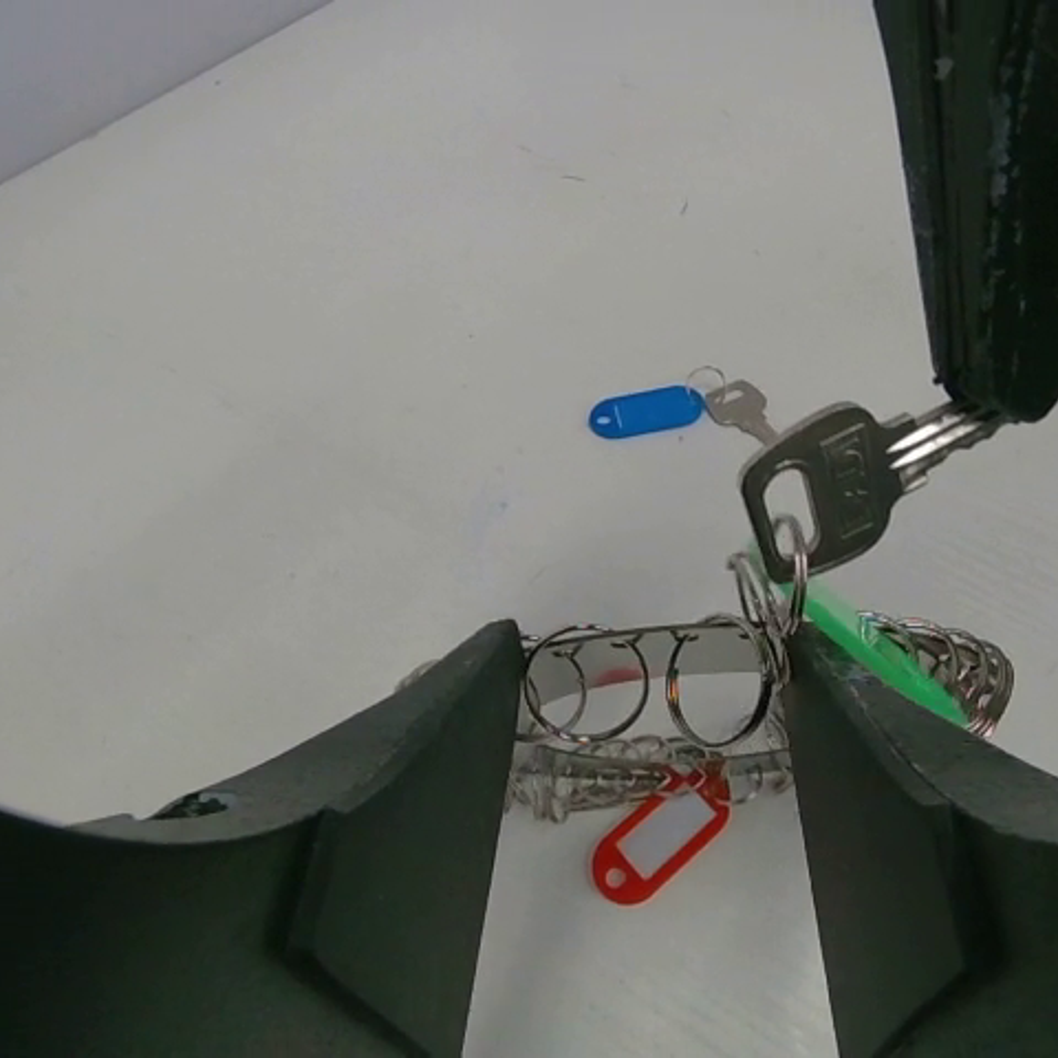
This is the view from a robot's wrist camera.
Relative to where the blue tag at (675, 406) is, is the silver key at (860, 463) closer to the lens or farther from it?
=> Closer.
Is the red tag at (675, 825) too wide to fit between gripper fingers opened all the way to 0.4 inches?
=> Yes.
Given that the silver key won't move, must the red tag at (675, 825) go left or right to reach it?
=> Right.
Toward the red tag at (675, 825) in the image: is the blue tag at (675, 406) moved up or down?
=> Down.
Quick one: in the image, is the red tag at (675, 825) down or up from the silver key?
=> Down.
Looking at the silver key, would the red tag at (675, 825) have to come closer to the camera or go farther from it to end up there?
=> Closer.
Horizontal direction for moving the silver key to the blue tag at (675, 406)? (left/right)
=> Left.
